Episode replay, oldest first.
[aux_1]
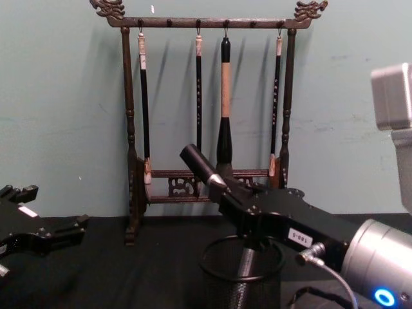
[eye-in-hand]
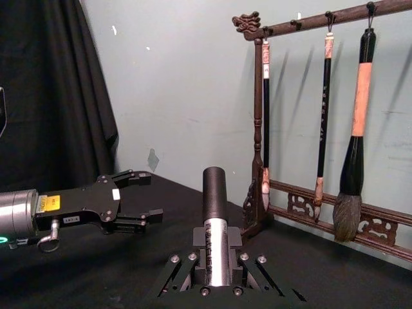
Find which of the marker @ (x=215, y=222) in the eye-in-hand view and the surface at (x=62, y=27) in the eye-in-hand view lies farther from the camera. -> surface at (x=62, y=27) in the eye-in-hand view
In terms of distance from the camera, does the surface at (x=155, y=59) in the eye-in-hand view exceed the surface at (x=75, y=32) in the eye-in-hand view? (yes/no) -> no
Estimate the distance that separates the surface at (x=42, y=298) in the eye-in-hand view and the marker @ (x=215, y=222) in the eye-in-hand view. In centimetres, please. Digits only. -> 33.5
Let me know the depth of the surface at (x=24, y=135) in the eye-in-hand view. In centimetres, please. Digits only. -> 82.7
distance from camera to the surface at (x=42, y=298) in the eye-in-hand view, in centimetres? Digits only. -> 34.4
